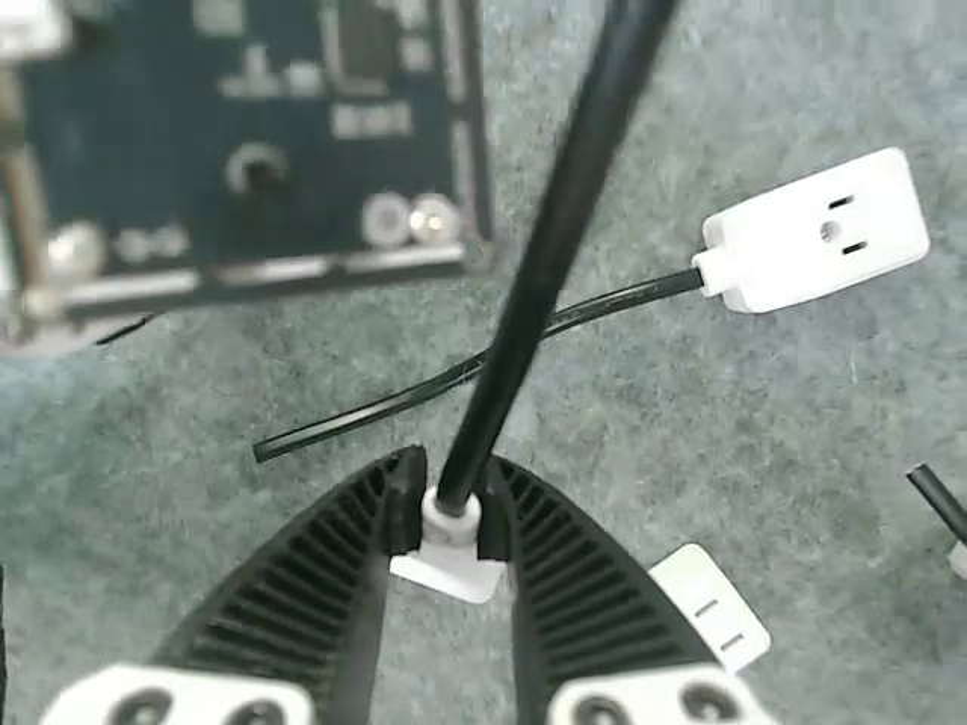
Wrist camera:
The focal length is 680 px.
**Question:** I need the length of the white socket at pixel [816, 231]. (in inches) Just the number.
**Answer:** 2.2

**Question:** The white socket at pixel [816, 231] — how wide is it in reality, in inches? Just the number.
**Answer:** 1.2

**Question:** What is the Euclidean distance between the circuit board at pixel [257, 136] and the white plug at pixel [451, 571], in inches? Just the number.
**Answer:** 3.6

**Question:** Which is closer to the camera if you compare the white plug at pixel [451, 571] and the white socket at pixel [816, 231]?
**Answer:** white plug

